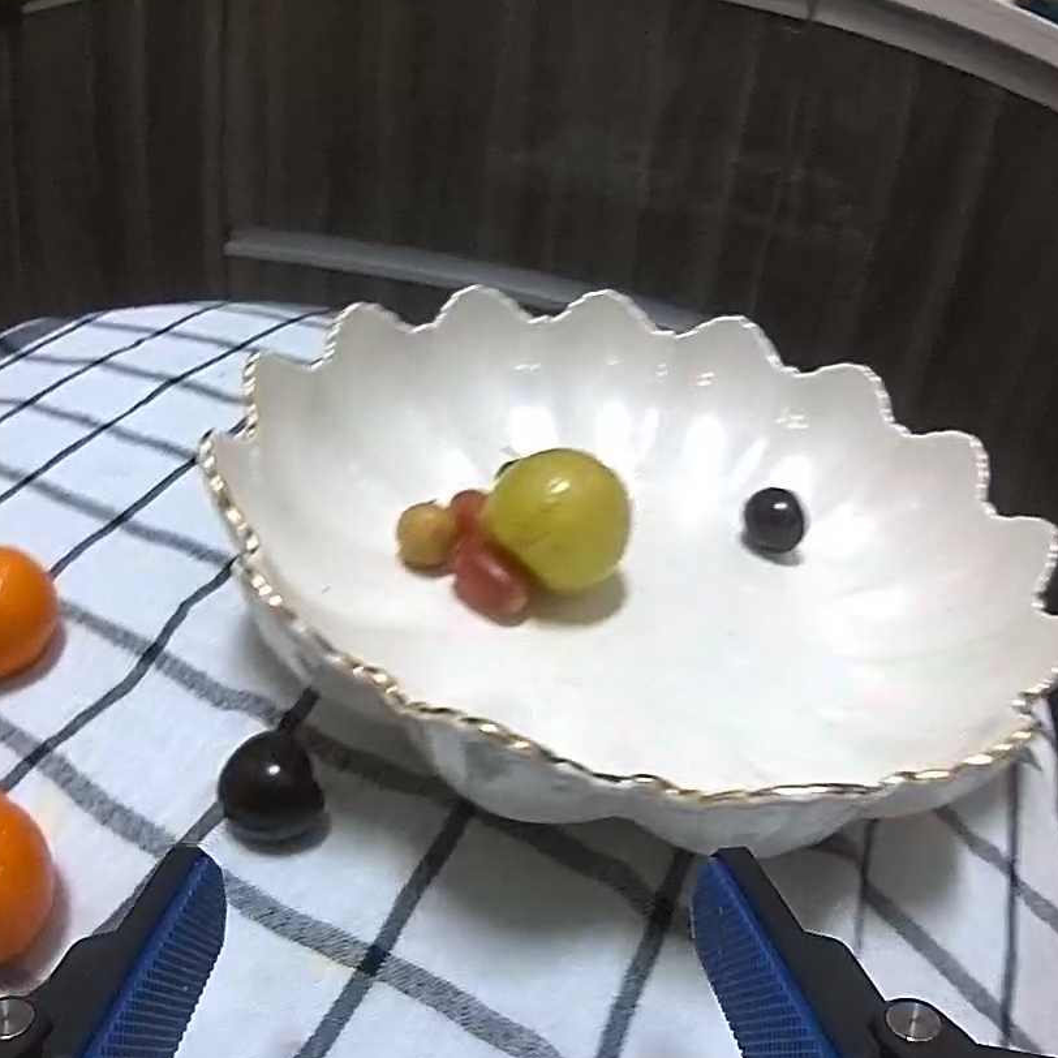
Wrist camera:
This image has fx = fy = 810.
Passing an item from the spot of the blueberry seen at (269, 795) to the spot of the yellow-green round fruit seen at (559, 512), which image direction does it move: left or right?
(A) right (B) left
A
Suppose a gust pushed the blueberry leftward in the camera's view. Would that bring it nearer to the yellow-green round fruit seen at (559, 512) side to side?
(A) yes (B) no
B
